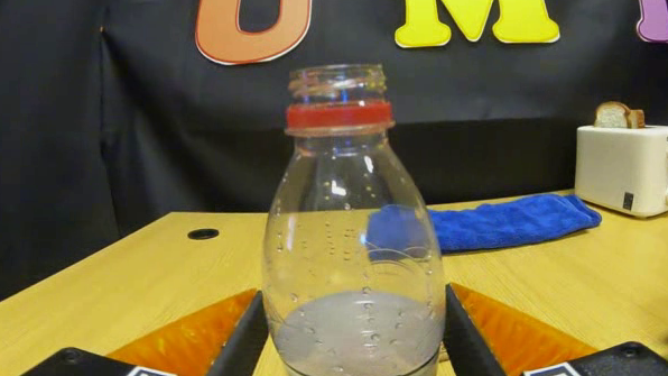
Of the folded blue cloth at pixel (512,221) and the wooden table at pixel (608,275), which sits deeper in the scene? Reply in plain English.
=> Given the folded blue cloth at pixel (512,221) and the wooden table at pixel (608,275), the farther one from the lens is the folded blue cloth.
How much is the distance from the white toaster at pixel (630,168) to pixel (75,210)? Roughly is fine. Reply in plain English.
=> The distance from the white toaster at pixel (630,168) to pixel (75,210) is 103 cm.
Say how far the wooden table at pixel (608,275) is from pixel (461,150). Roughly is fine. Reply in plain English.
=> The wooden table at pixel (608,275) and pixel (461,150) sit about 40 cm from each other.
Any idea how far the folded blue cloth at pixel (512,221) is from pixel (68,52)? Roughly is fine. Reply in plain English.
=> Pixel (68,52) lies at a distance from the folded blue cloth at pixel (512,221) of about 92 cm.
Give me the range from the camera to the white toaster at pixel (630,168). Roughly is fine. Reply in plain English.
=> The range from the camera to the white toaster at pixel (630,168) is 41 cm.
Check whether pixel (575,305) lies at a greater depth than pixel (176,42).
=> no
